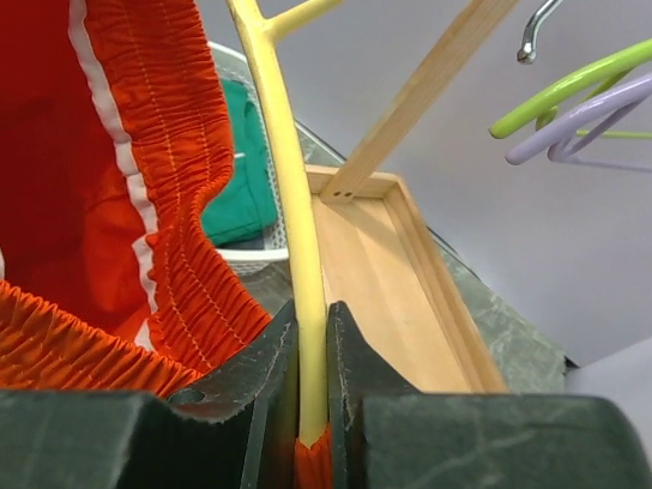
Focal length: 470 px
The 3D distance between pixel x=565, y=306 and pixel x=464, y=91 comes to 0.397 m.
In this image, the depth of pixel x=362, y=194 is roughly 0.755 m.
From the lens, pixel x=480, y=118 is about 0.703 m away.
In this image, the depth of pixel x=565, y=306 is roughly 0.785 m.
